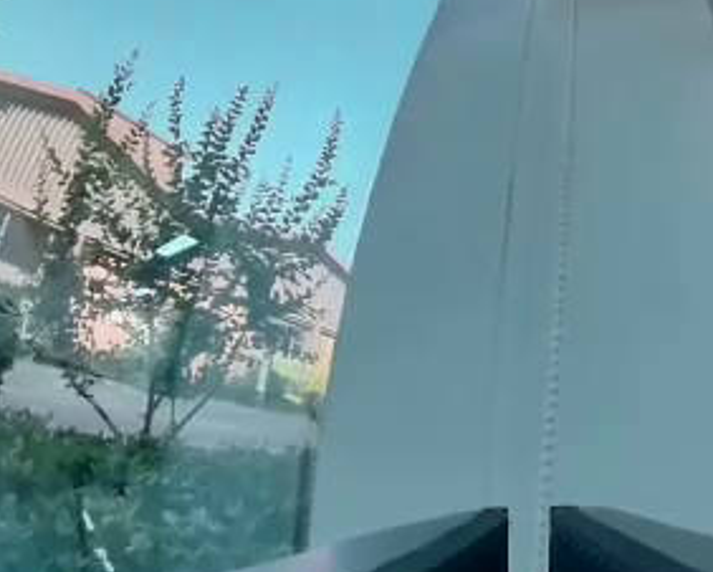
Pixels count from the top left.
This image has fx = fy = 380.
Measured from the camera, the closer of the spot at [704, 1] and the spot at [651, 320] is the spot at [651, 320].
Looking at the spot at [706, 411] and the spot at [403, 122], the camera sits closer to the spot at [706, 411].
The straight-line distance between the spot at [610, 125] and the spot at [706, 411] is 234mm.
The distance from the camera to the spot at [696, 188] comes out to 185mm.
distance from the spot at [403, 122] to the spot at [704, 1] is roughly 351mm
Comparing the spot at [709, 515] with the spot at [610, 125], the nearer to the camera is the spot at [709, 515].
